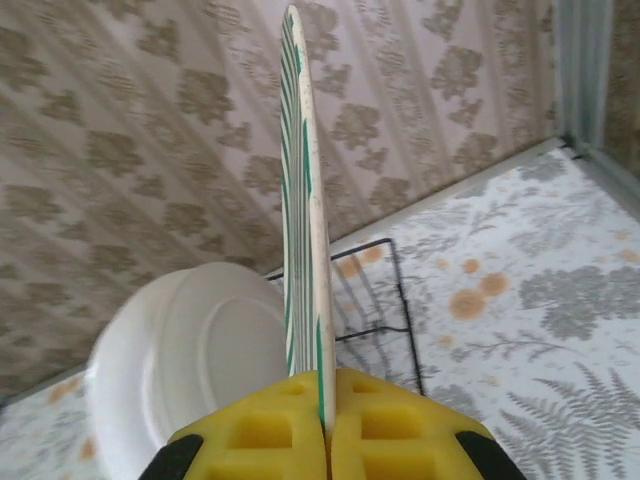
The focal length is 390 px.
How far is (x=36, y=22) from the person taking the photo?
37.9 cm

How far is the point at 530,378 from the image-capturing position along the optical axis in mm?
400

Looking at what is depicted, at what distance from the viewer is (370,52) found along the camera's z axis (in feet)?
1.497

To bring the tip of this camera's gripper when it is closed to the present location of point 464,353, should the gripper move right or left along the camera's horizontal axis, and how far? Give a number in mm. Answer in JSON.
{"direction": "right", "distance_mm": 161}

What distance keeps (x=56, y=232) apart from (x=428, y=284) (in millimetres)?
529

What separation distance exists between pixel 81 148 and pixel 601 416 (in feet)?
2.067

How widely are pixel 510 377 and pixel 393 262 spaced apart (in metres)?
0.214

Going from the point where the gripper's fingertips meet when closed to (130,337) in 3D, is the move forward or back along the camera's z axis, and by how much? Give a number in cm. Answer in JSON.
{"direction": "forward", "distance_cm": 25.6}

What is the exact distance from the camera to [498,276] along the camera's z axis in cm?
47.9

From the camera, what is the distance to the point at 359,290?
1.840 ft

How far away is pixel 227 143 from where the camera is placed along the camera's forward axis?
0.506 meters

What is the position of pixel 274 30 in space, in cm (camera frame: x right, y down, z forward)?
(-5.3, -22.8, 42.2)

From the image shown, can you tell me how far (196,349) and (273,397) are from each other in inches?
11.11

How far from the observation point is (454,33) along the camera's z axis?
0.457m

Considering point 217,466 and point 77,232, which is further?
point 77,232

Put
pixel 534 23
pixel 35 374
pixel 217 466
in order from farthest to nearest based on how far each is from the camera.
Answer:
pixel 35 374 → pixel 534 23 → pixel 217 466

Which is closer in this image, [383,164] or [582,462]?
[582,462]

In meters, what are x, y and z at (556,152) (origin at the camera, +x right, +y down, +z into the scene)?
(0.330, -0.123, 0.547)

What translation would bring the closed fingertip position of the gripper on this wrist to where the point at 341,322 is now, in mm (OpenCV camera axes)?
(25, 80, 451)

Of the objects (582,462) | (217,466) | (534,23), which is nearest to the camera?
(217,466)

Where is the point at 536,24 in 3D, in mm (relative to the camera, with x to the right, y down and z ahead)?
(258, -260, 466)

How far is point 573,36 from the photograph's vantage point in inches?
18.26

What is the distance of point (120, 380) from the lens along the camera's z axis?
0.333 m

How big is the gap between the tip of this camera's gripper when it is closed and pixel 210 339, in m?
0.282

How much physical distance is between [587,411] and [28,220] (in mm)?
704

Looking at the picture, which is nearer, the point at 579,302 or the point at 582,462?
the point at 582,462

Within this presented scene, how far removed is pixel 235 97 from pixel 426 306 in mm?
350
